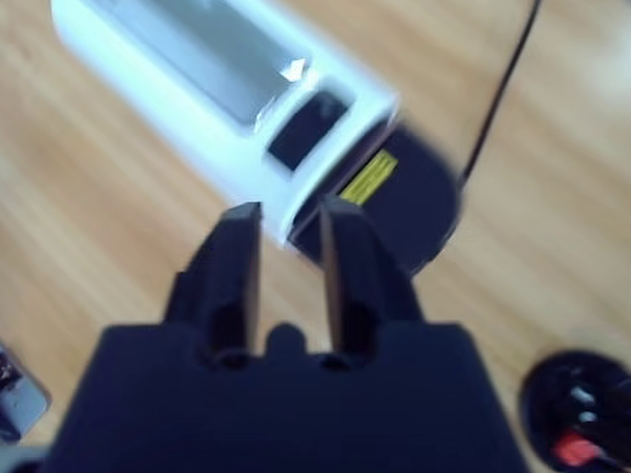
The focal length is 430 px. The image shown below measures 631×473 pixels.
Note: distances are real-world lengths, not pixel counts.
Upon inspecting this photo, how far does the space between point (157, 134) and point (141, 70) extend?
8.81 inches

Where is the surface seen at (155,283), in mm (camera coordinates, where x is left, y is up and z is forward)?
(160, -47, 417)

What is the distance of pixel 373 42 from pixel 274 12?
0.795ft

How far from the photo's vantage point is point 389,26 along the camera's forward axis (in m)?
0.439

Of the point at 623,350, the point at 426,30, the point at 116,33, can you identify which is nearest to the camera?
the point at 116,33

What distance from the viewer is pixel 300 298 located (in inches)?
16.27

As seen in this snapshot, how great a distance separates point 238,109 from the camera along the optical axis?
8.18 inches

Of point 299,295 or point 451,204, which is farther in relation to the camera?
point 299,295

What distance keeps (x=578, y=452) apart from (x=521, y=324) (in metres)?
0.107

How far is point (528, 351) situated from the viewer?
1.327ft

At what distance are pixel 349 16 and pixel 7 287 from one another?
0.452 m

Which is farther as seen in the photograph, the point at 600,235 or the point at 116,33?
the point at 600,235

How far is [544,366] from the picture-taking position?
39.6cm

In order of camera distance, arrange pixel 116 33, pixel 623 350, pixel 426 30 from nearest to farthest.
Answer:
pixel 116 33, pixel 623 350, pixel 426 30

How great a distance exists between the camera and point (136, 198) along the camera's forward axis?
16.76 inches

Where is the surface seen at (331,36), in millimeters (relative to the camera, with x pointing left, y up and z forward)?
(-17, 208, 439)

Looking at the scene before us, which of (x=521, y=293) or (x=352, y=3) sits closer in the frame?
(x=521, y=293)

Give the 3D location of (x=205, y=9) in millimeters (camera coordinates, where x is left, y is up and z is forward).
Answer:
(56, 117, 213)

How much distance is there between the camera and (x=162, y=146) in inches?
16.95

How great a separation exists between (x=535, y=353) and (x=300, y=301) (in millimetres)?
218

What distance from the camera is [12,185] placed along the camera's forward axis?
16.89 inches

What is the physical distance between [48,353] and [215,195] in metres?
0.231

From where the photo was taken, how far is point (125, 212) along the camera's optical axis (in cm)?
42.4
